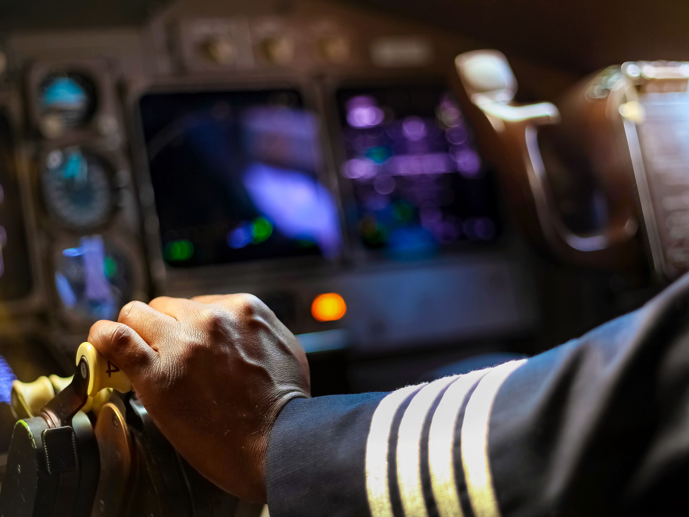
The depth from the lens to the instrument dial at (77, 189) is 1006 mm.
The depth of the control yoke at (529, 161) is 1040 mm.
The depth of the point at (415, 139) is 1127 mm.
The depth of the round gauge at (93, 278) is 1000 mm.
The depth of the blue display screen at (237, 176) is 1070 mm.
